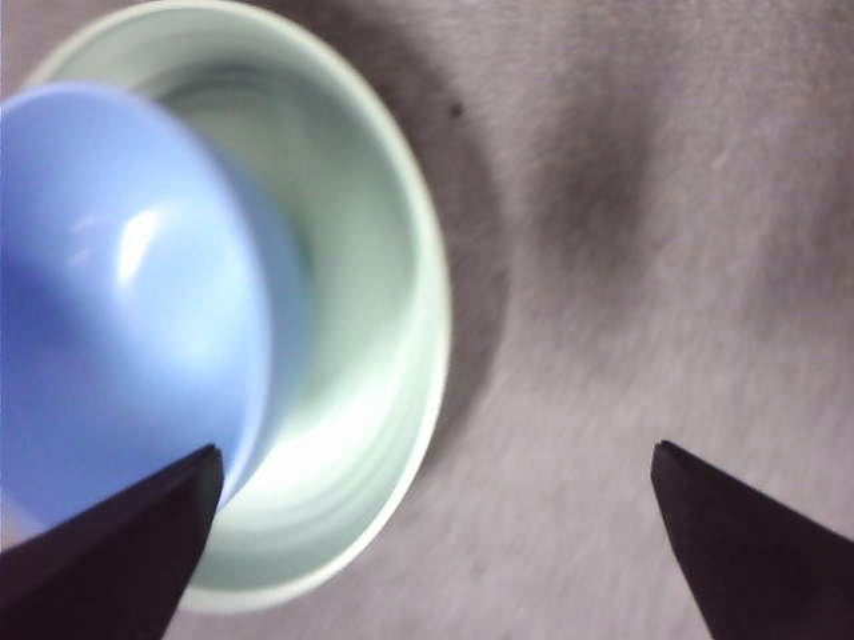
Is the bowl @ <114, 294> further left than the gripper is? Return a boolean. True
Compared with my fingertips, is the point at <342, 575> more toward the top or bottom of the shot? Bottom
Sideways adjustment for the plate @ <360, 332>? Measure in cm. Left by 2.7 centimeters
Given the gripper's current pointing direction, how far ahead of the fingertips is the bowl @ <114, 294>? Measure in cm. Roughly 12.1 centimeters
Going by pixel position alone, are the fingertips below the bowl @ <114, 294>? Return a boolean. True
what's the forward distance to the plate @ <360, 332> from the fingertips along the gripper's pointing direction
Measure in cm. Roughly 8.8 centimeters
